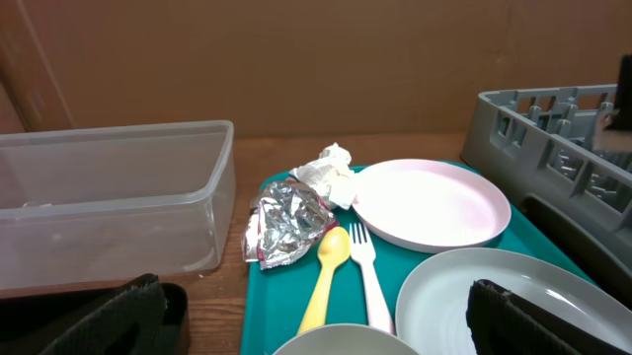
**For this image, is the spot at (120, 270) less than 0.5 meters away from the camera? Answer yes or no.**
yes

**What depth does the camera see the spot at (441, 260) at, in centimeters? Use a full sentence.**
The distance from the camera to the spot at (441, 260) is 29.5 centimeters.

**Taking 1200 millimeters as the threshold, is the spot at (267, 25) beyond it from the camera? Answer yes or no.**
no

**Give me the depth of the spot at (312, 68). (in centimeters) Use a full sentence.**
The camera sees the spot at (312, 68) at a depth of 55.9 centimeters.

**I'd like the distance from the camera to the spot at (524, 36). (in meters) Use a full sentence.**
The distance from the camera to the spot at (524, 36) is 0.540 meters.

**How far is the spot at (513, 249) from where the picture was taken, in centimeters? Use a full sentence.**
The distance from the camera to the spot at (513, 249) is 33.5 centimeters.

